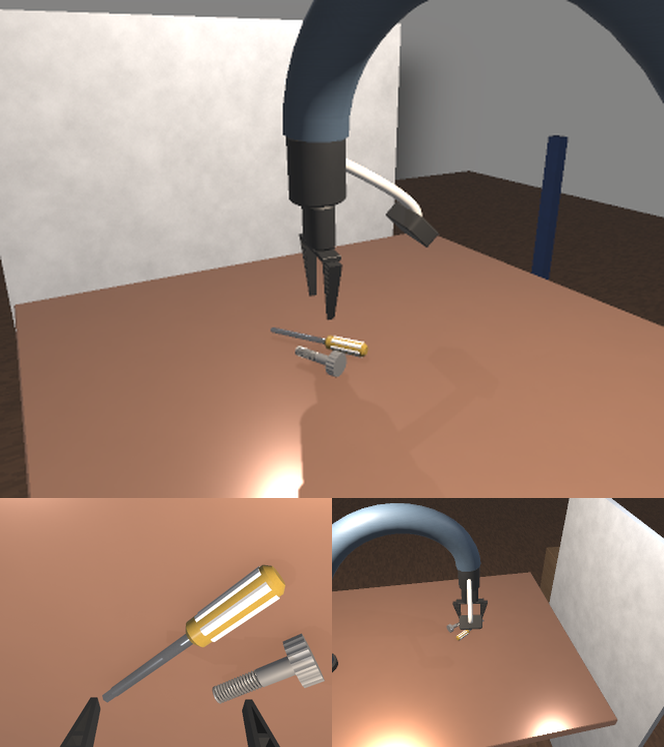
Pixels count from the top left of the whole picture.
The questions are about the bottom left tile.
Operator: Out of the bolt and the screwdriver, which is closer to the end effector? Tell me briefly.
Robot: the screwdriver
